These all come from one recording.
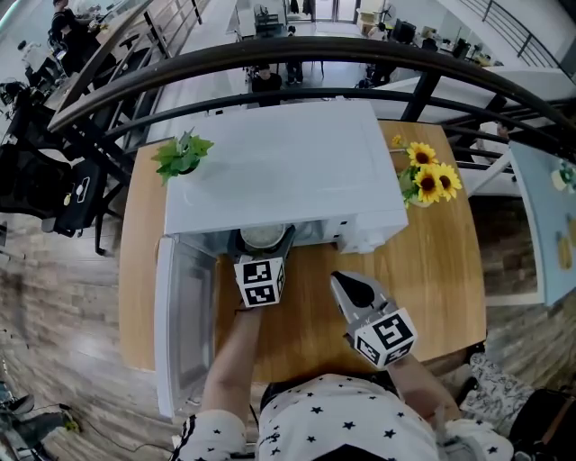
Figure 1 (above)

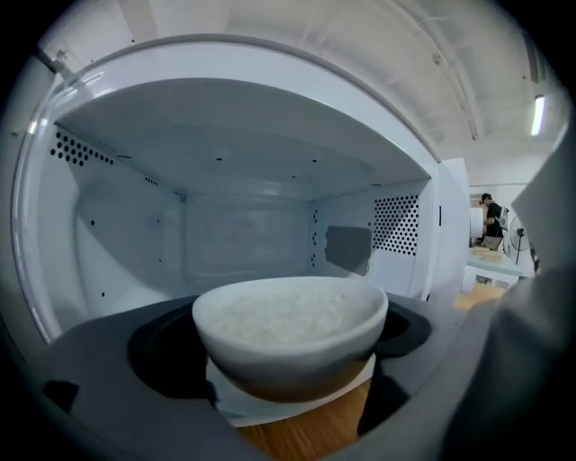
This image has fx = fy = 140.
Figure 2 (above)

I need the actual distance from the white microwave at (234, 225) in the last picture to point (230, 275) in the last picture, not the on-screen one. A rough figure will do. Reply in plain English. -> I get 11 centimetres.
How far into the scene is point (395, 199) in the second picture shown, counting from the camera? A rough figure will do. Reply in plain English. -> I'd estimate 13 centimetres.
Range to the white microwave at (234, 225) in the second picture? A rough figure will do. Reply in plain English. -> It's 28 centimetres away.
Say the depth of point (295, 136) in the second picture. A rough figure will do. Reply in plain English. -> I'd estimate 7 centimetres.
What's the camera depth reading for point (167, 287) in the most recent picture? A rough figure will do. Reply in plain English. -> It's about 17 centimetres away.
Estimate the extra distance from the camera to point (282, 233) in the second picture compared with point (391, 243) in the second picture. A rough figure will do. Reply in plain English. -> Looks like 18 centimetres.
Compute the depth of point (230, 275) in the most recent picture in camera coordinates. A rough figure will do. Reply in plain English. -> Depth: 28 centimetres.
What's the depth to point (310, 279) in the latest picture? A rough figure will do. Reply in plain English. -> Roughly 11 centimetres from the viewpoint.
